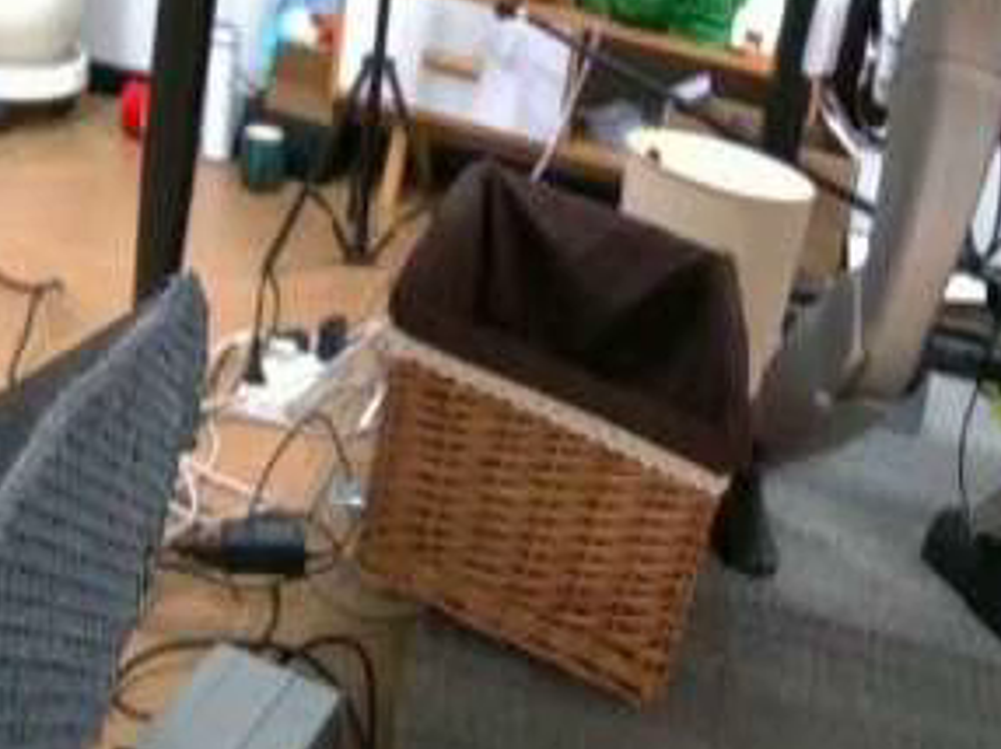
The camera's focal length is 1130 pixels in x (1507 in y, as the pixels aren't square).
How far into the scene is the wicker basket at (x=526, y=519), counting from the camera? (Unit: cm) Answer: about 98.1 cm
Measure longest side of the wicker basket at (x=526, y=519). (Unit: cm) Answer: about 28.5 cm
